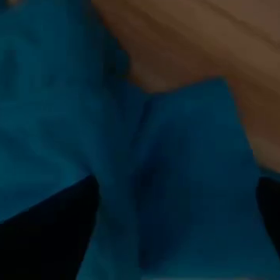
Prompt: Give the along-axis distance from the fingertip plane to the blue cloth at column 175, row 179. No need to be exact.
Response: 3 cm.

